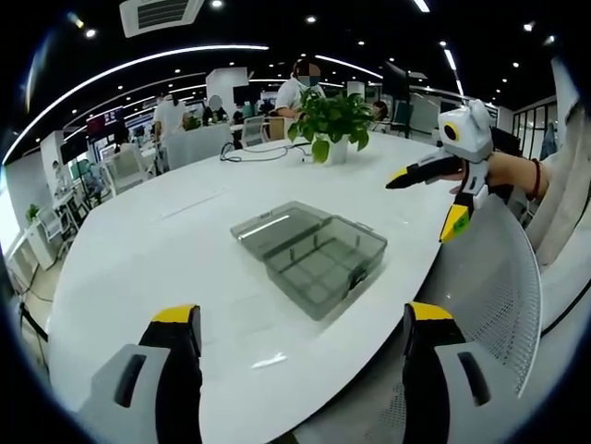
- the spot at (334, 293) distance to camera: 213 millimetres
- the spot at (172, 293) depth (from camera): 255 millimetres
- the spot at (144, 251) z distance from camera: 341 millimetres
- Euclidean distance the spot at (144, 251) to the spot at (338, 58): 6002 millimetres
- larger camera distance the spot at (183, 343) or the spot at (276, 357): the spot at (276, 357)
